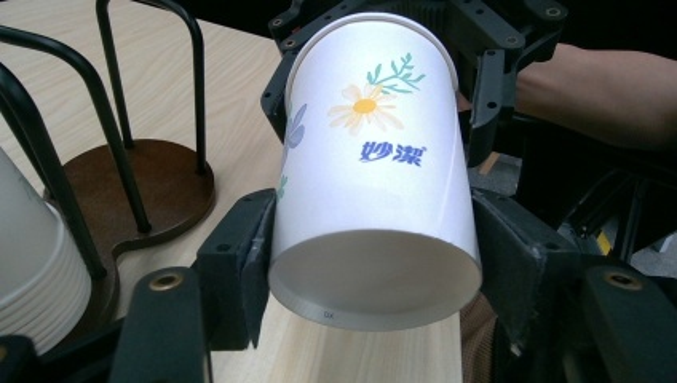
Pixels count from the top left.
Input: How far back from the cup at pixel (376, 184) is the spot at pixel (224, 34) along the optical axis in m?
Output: ~0.44 m
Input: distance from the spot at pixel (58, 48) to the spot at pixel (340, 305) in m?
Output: ~0.15 m
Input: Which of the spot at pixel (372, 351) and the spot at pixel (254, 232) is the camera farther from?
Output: the spot at pixel (372, 351)
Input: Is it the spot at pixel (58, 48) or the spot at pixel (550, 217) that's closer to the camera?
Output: the spot at pixel (58, 48)
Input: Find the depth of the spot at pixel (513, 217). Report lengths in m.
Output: ~0.07 m
